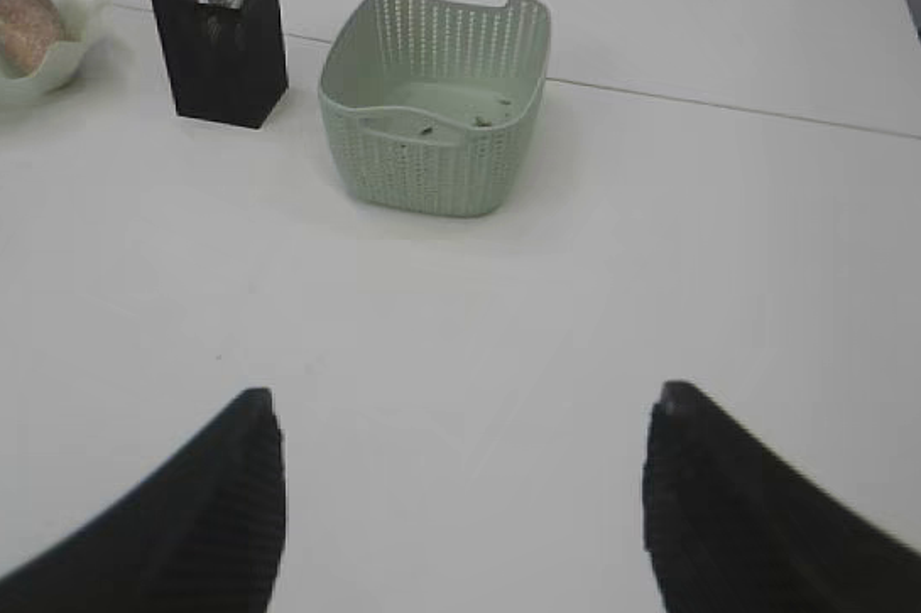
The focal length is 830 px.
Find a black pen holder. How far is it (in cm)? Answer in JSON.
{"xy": [222, 51], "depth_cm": 64.1}
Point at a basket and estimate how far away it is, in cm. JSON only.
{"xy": [433, 81], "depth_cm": 74.5}
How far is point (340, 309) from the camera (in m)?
0.538
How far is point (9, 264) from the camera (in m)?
0.553
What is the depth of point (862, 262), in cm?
59.2
